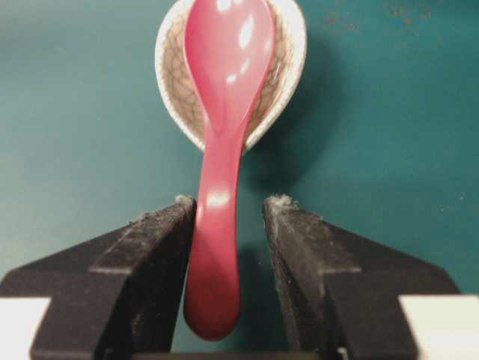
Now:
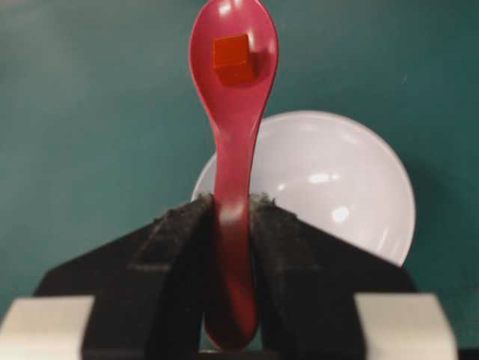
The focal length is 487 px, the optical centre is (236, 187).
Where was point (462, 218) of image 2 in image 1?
out of view
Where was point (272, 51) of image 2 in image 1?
moved
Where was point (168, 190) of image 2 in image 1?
out of view
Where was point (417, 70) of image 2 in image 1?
out of view
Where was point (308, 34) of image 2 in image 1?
out of view
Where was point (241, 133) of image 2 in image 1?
moved
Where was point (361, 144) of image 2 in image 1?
out of view
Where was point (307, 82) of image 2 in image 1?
out of view
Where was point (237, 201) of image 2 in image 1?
moved
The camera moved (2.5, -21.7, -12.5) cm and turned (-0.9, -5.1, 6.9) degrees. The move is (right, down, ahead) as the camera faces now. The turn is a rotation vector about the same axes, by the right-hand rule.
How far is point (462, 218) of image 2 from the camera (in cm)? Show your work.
Same point in image 1: out of view, so can't triangulate
Estimated depth ≈ 36.1 cm
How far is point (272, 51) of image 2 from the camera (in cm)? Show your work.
Same point in image 1: it moved, so can't triangulate
Estimated depth ≈ 16.7 cm
